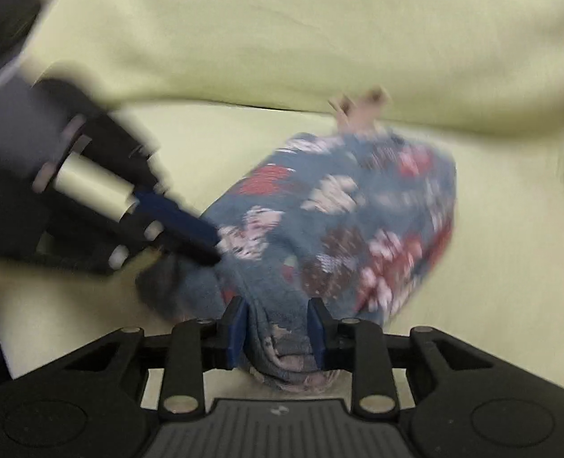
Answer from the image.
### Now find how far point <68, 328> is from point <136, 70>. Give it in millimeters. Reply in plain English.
The actual distance between point <136, 70> and point <68, 328> is close to 616 millimetres.

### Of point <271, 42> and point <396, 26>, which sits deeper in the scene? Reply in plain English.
Of point <271, 42> and point <396, 26>, the one with the larger depth is point <271, 42>.

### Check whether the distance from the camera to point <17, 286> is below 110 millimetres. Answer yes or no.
no

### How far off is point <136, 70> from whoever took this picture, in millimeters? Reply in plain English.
Relative to the camera, point <136, 70> sits at a depth of 619 millimetres.

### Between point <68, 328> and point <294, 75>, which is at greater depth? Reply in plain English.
Checking point <68, 328> against point <294, 75>, the farther from the camera turns out to be point <294, 75>.

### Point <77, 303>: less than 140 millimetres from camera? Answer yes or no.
no

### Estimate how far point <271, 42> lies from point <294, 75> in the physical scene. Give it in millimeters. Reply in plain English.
distance from point <294, 75> to point <271, 42> is roughly 71 millimetres

